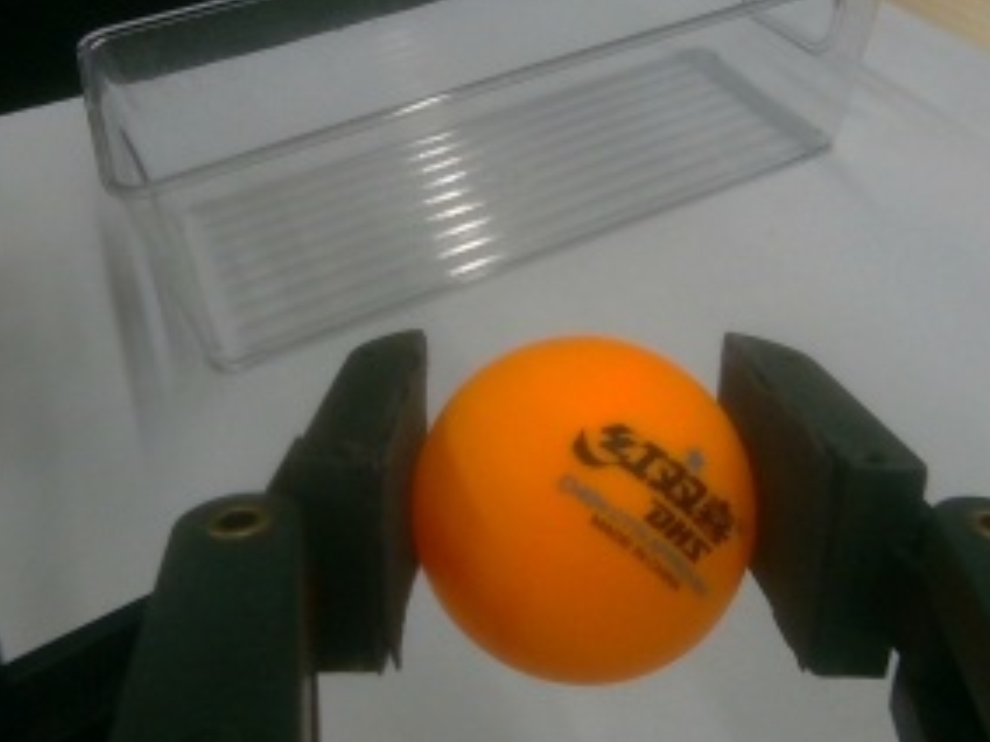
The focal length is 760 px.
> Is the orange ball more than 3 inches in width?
nope
